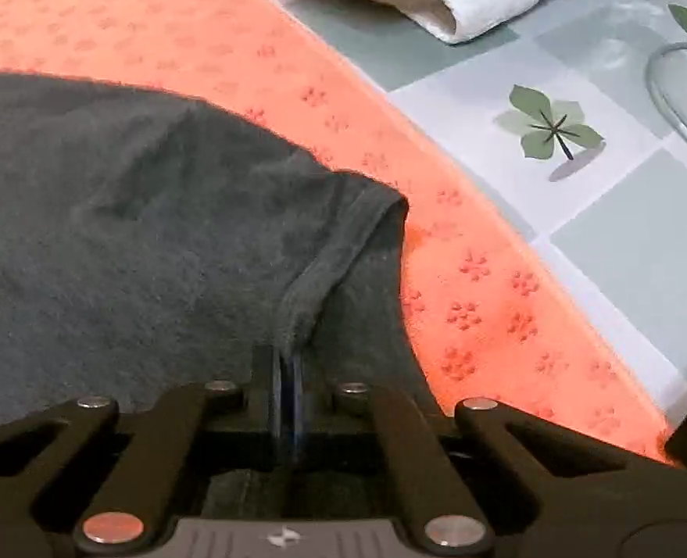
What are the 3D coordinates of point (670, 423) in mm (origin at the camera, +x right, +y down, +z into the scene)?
(115, 53, 177)

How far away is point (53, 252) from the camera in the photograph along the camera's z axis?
18.8cm

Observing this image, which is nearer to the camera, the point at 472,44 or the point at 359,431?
the point at 359,431

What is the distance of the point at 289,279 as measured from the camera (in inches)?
7.58

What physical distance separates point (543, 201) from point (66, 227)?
189 mm

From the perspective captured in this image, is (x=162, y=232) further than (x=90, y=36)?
No

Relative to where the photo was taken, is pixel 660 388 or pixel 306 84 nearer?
pixel 660 388

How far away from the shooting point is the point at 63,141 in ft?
0.710

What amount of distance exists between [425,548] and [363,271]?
0.143 m

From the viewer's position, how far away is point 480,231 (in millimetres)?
217

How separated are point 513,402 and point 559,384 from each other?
18mm

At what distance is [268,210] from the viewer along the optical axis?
206 millimetres

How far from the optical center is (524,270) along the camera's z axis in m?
0.208

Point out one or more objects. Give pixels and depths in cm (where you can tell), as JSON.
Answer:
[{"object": "grey cable", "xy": [681, 125]}, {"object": "garment", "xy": [27, 202], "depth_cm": 19.9}, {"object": "mat", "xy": [176, 23], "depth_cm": 28.5}]

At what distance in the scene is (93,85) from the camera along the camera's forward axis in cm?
23.8

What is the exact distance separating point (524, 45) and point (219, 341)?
0.767 ft

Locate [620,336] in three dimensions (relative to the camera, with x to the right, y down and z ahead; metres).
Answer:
(0.103, 0.023, 0.198)

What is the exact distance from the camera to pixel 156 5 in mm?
296
